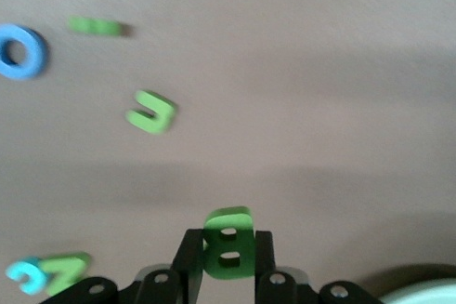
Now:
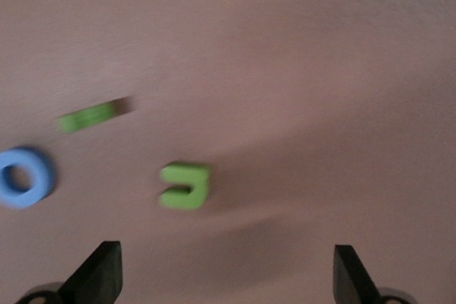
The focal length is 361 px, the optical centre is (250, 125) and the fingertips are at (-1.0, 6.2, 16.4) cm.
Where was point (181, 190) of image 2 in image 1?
[147, 114]
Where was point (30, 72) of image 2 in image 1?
out of view
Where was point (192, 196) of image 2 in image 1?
[154, 123]
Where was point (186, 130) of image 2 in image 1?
[169, 70]
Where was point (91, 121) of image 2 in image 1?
[96, 31]
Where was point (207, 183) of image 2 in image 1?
[169, 118]
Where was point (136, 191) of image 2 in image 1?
[111, 102]
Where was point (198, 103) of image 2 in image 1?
[187, 53]
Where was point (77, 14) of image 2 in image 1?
out of view
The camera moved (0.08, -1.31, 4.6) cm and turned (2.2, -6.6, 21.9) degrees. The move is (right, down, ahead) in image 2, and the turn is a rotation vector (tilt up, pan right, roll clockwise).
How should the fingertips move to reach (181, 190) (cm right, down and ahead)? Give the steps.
In image 1: (147, 114)
Lens distortion: small
With the camera's turn undone = (147, 114) rotated by (-2.2, 6.6, -21.9) degrees = (195, 158)
Shift in y = 158 - 190 = -32 px
Pixels from centre = 158 - 125 = 33 px
Depth = (focal length * move down - pixels from centre * move ahead) / shift = (361 * (-1.31) - 33 * 4.6) / (-32) = (-472.91 - 151.8) / (-32) = -624.71 / (-32) = 19.5 cm
Right of the camera = (x - centre x) * depth / focal length = (181 - 250) * 19.5 / 361 = -3.7 cm
Down from the camera = (y - centre y) * depth / focal length = (190 - 125) * 19.5 / 361 = 3.5 cm
From the fingertips = (right, down, depth) - fingertips = (-3.7, 3.5, 19.5) - (-1.0, 6.2, 16.4) = (-2.7, -2.7, 3.1) cm
If I closed now, would that point be between the fingertips? no
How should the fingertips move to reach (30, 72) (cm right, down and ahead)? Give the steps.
In image 1: out of view, so can't triangulate
Depth: about 19.0 cm
Right of the camera: about -11.7 cm
Down from the camera: about -2.9 cm
From the fingertips = (right, down, depth) - fingertips = (-11.7, -2.9, 19.0) - (-1.0, 6.2, 16.4) = (-10.7, -9.1, 2.6) cm
If I closed now, would that point be between the fingertips? no
